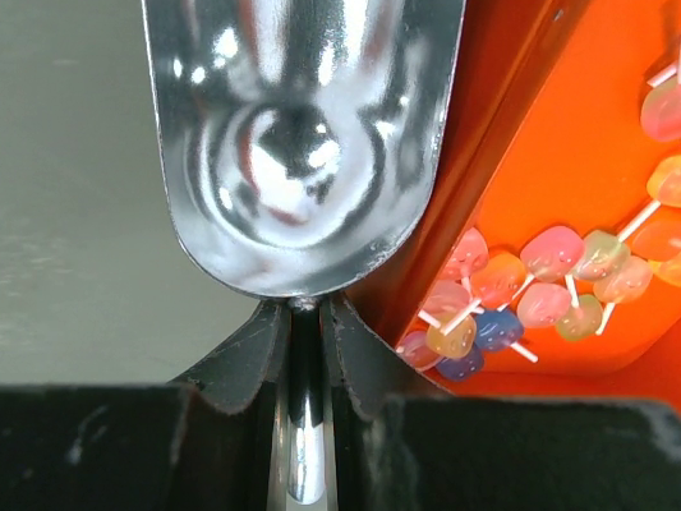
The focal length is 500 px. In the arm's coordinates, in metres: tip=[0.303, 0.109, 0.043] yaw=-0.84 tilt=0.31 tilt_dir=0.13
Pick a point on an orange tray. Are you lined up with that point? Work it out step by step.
Orange tray: pixel (529, 180)
Spot straight below the gripper: (296, 230)
Gap right in the image ≈ 0.081 m
Gap up in the image ≈ 0.015 m
Image right, in the arm's axes = (cos(yaw), sin(yaw)) = (cos(-0.84), sin(-0.84)) = (0.667, -0.745)
Image up, in the arm's axes = (-sin(yaw), cos(yaw)) = (0.745, 0.667)
Move = gap right * image right + gap up * image up = 0.081 * (0.667, -0.745) + 0.015 * (0.745, 0.667) = (0.065, -0.050) m
New position = tip + move = (0.303, 0.109) + (0.065, -0.050) = (0.368, 0.059) m
Length of the move = sqrt(0.065^2 + (-0.050)^2) = 0.082 m
Lined up (within 0.02 m)? 0.082 >= 0.02, so no
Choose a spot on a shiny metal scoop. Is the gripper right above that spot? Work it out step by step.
Shiny metal scoop: pixel (304, 27)
Spot straight below the gripper: (296, 230)
Gap right in the image ≈ -0.002 m
Gap up in the image ≈ 0.076 m
Image right, in the arm's axes = (cos(yaw), sin(yaw)) = (cos(-0.84), sin(-0.84)) = (0.667, -0.745)
Image up, in the arm's axes = (-sin(yaw), cos(yaw)) = (0.745, 0.667)
Move = gap right * image right + gap up * image up = -0.002 * (0.667, -0.745) + 0.076 * (0.745, 0.667) = (0.055, 0.052) m
New position = tip + move = (0.303, 0.109) + (0.055, 0.052) = (0.358, 0.161) m
Length of the move = sqrt(0.055^2 + 0.052^2) = 0.076 m
Lined up (within 0.02 m)? 0.076 >= 0.02, so no
